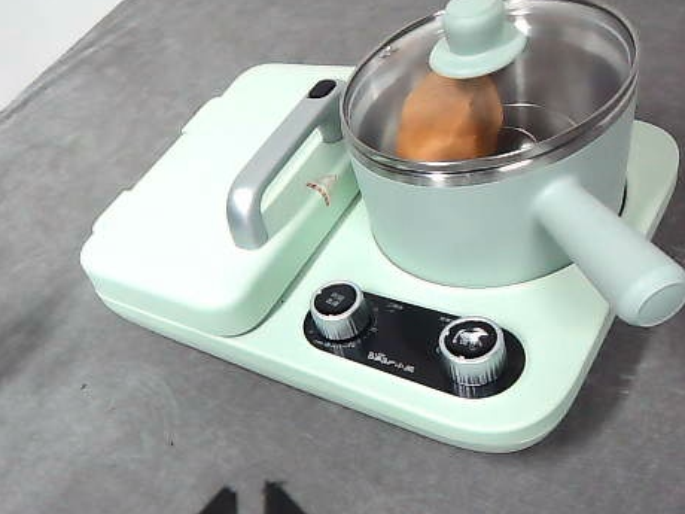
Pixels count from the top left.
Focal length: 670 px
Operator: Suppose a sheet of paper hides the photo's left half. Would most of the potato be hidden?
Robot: No
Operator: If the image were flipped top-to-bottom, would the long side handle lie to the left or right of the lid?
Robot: Right
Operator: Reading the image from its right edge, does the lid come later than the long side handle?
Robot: Yes
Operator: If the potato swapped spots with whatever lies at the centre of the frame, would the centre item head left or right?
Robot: Right
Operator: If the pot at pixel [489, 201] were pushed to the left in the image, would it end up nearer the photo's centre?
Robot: Yes
